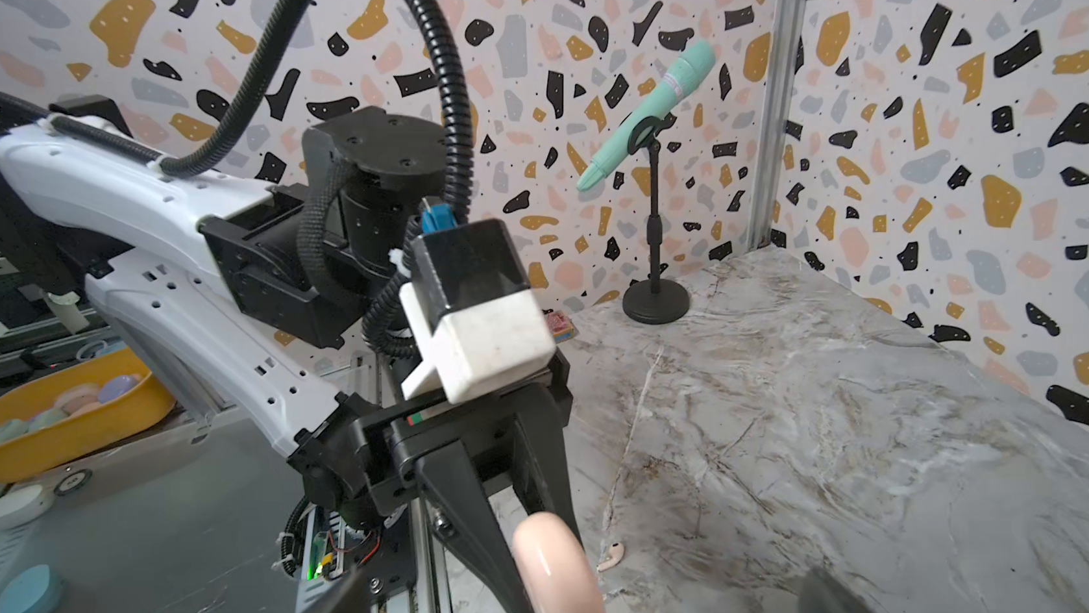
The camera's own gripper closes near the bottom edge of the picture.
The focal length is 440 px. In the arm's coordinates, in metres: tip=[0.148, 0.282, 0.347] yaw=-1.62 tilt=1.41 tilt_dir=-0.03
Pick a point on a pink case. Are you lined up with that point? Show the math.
Pink case: pixel (558, 587)
Spot straight below the gripper: below the picture
Gap right in the picture ≈ -0.015 m
Gap up in the picture ≈ 0.030 m
Picture right, in the arm's axes = (cos(yaw), sin(yaw)) = (cos(-1.62), sin(-1.62)) = (-0.049, -0.999)
Picture up, in the arm's axes = (-sin(yaw), cos(yaw)) = (0.999, -0.049)
Move = gap right × picture right + gap up × picture up = -0.015 × (-0.049, -0.999) + 0.030 × (0.999, -0.049) = (0.031, 0.014) m
Goal = tip + move = (0.148, 0.282) + (0.031, 0.014) = (0.179, 0.296) m
Distance to move = √(0.031² + 0.014²) = 0.034 m
Lined up (within 0.02 m)? 0.034 ≥ 0.02, so no
